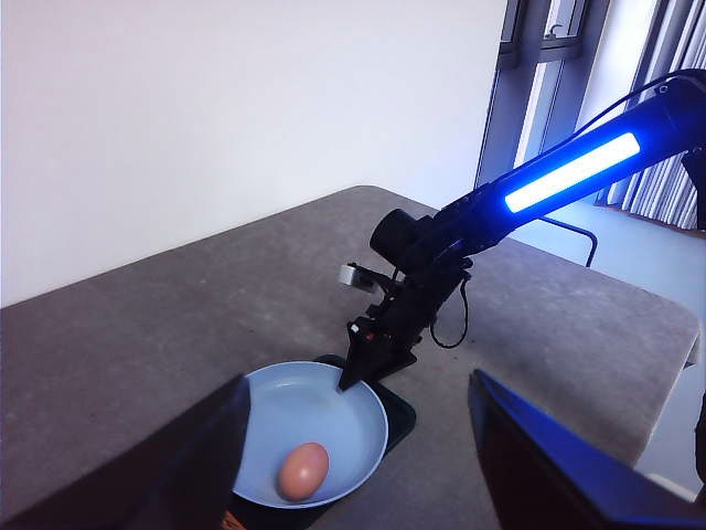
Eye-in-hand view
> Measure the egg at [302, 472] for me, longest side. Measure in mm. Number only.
62
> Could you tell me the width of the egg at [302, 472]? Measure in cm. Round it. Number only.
4
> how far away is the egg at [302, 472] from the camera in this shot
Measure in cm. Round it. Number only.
50
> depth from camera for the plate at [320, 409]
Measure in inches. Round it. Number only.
24
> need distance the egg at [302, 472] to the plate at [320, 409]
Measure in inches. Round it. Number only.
5
